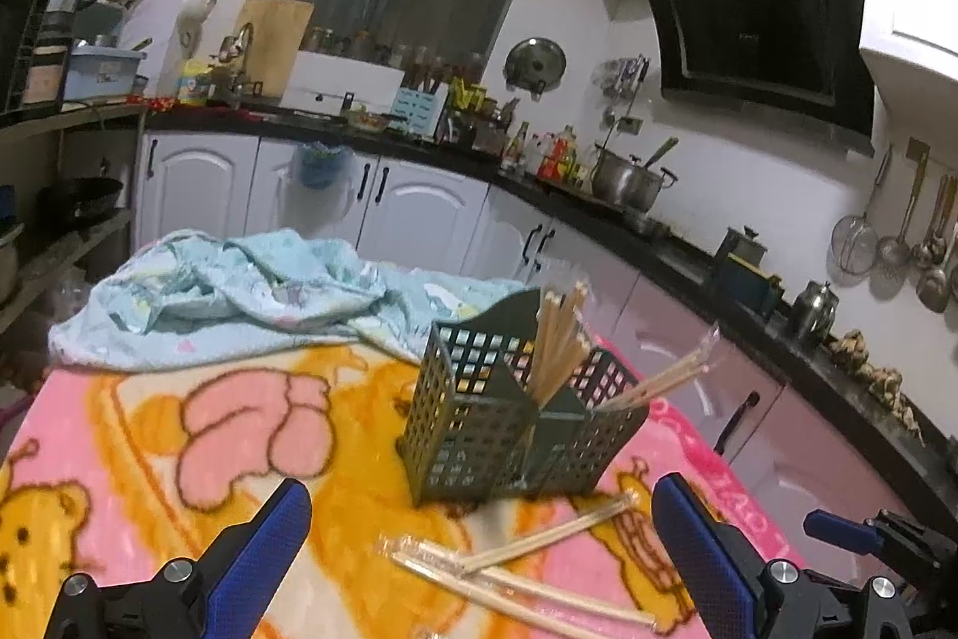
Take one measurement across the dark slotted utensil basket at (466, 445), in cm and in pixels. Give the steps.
Real span: about 16.6 cm
Edges: (512, 295), (528, 495)
Span in the image = sqrt((528 - 512)^2 + (495 - 295)^2) = 201 px
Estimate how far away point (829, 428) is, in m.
0.430
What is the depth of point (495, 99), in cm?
168.8
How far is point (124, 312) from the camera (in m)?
0.329
